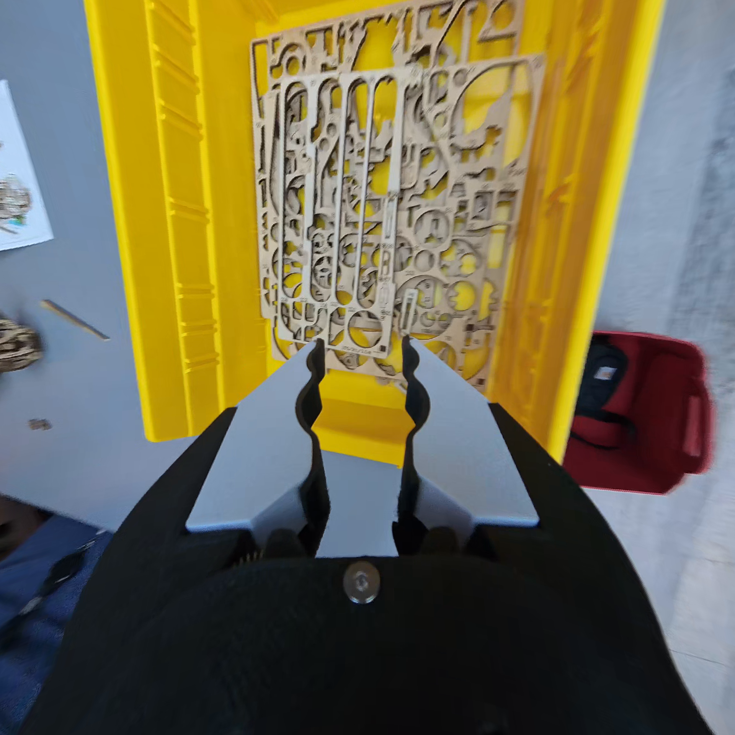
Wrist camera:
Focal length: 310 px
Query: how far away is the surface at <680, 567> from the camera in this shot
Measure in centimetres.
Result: Roughly 88.0 cm.
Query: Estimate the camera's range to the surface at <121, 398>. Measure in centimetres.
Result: Approximately 33.7 cm.
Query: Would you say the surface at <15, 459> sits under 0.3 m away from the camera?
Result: No.
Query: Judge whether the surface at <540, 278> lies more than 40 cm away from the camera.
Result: No.
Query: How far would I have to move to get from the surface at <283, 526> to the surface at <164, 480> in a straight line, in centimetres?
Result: It's about 3.0 cm.
